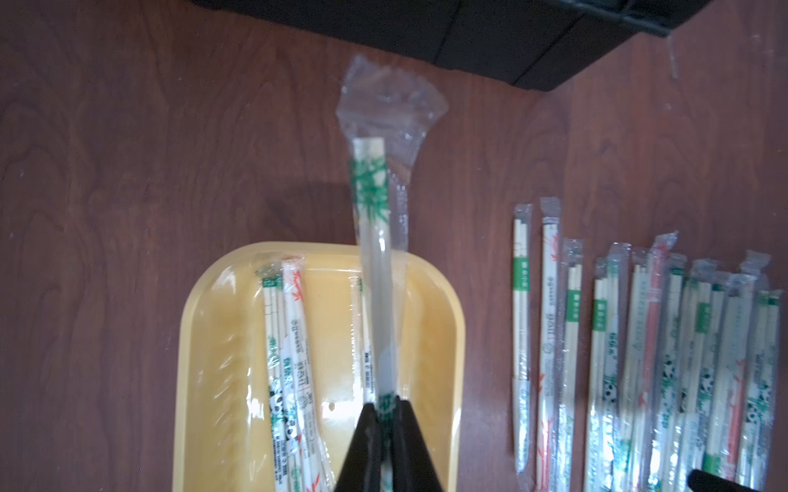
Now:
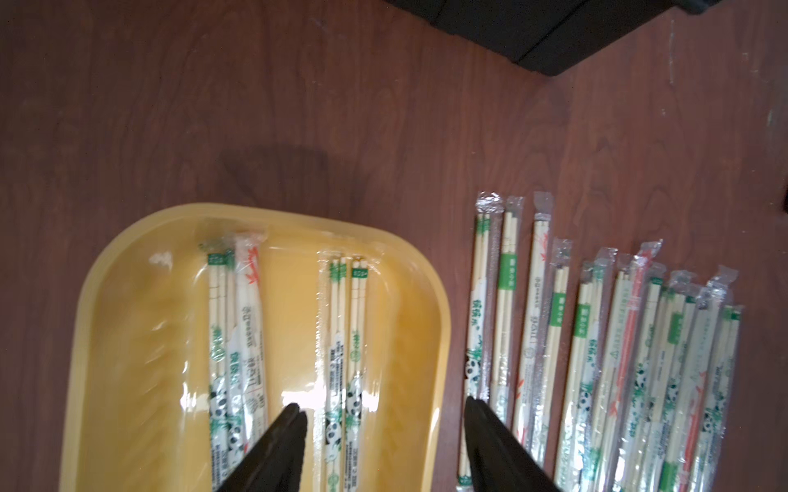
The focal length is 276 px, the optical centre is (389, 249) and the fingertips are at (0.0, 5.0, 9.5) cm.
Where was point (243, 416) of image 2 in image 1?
[296, 411]
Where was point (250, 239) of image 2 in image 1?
[294, 264]
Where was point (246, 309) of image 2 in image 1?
[294, 322]
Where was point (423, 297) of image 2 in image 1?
[440, 304]
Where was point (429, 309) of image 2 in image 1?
[446, 315]
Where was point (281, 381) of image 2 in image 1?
[325, 381]
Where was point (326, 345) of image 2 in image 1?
[360, 349]
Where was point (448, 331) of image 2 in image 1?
[460, 330]
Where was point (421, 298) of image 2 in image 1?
[439, 305]
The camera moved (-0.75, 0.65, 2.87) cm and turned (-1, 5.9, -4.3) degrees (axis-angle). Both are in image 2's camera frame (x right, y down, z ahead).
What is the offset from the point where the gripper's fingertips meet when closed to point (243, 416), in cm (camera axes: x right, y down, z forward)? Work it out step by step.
Match in image 1: (296, 411)
Lens distortion: small, but non-square pixels can throw off triangulation
Depth ≈ 17.5 cm
Right of the camera ≈ -9.2 cm
Down from the camera ≈ 10.0 cm
Offset = (right, down, depth) − fingertips = (-9.2, 10.0, 17.5) − (0.0, 5.0, 9.5) = (-9.2, 5.0, 8.0) cm
If I closed now, would that point be between the fingertips? no
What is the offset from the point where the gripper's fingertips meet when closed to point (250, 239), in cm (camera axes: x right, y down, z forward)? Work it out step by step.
Match in image 1: (294, 264)
Lens distortion: small, but non-square pixels can throw off triangulation
Depth ≈ 16.5 cm
Right of the camera = (x − centre x) × depth / focal length = (250 − 389) × 16.5 / 276 = -8.3 cm
Down from the camera = (y − centre y) × depth / focal length = (239 − 249) × 16.5 / 276 = -0.6 cm
Offset = (right, down, depth) − fingertips = (-8.3, -0.6, 16.5) − (0.0, 5.0, 9.5) = (-8.3, -5.6, 7.0) cm
If I closed now, would that point be between the fingertips? no
